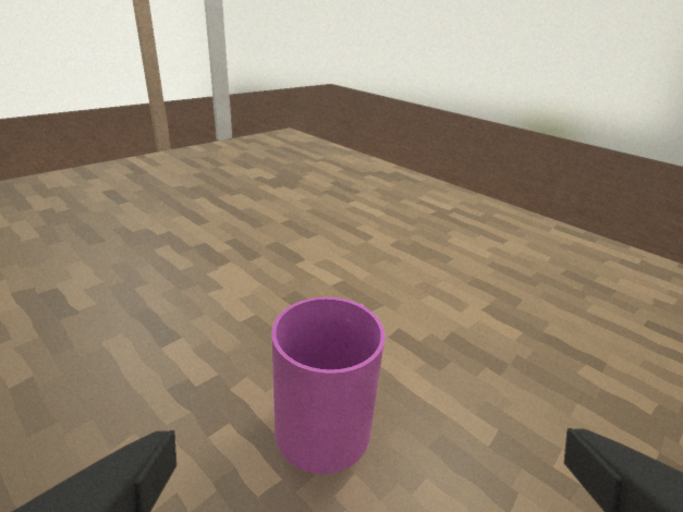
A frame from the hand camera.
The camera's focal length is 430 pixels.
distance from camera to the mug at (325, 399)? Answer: approximately 29.1 cm
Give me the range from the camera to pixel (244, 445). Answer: approximately 35.3 cm
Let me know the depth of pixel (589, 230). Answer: approximately 247.8 cm
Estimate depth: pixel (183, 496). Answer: approximately 31.5 cm
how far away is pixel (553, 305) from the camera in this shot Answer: approximately 55.0 cm
